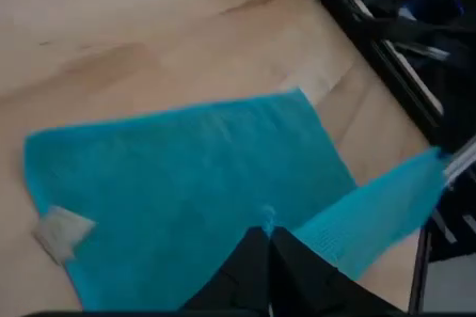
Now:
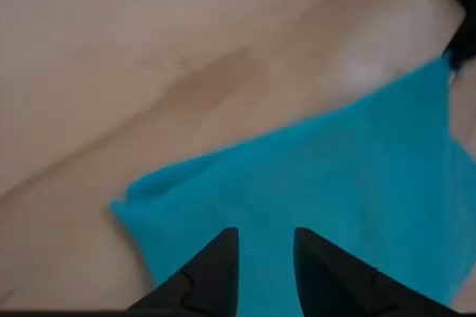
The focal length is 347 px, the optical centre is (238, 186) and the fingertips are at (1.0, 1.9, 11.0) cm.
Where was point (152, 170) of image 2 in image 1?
[48, 129]
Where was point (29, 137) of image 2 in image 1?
out of view
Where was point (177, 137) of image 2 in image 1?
[73, 104]
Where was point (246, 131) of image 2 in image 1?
[138, 107]
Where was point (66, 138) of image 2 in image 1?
out of view
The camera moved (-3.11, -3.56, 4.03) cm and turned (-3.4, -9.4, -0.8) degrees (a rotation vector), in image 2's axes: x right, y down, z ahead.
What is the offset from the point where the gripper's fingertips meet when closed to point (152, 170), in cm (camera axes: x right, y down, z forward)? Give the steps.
In image 1: (48, 129)
Lens distortion: small
With the camera's turn undone = (48, 129) rotated by (3.4, 9.4, 0.8) degrees = (116, 110)
Disparity in y = 110 − 170 = -60 px
Pixels from centre = 110 − 186 = -76 px
Depth = (focal length × move down − pixels from centre × move ahead) ÷ disparity = (347 × (-3.56) − (-76) × 4.03) ÷ (-60) = (-1235.32 − (-306.28)) ÷ (-60) = -929.04 ÷ (-60) = 15.5 cm
Right of the camera = (x − centre x) × depth ÷ focal length = (152 − 238) × 15.5 ÷ 347 = -3.8 cm
Down from the camera = (y − centre y) × depth ÷ focal length = (170 − 186) × 15.5 ÷ 347 = -0.7 cm
From the fingertips = (right, down, depth) − fingertips = (-3.8, -0.7, 15.5) − (1.0, 1.9, 11.0) = (-4.8, -2.6, 4.5) cm
Would the fingertips close on that exact spot? no
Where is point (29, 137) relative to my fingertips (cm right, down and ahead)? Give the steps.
In image 1: out of view, so can't triangulate
Depth ≈ 13.0 cm
Right of the camera = (x − centre x) × depth ÷ focal length = (29 − 238) × 13.0 ÷ 347 = -7.8 cm
Down from the camera = (y − centre y) × depth ÷ focal length = (137 − 186) × 13.0 ÷ 347 = -1.8 cm
From the fingertips = (right, down, depth) − fingertips = (-7.8, -1.8, 13.0) − (1.0, 1.9, 11.0) = (-8.8, -3.7, 2.0) cm
Would the fingertips close on that exact spot? no
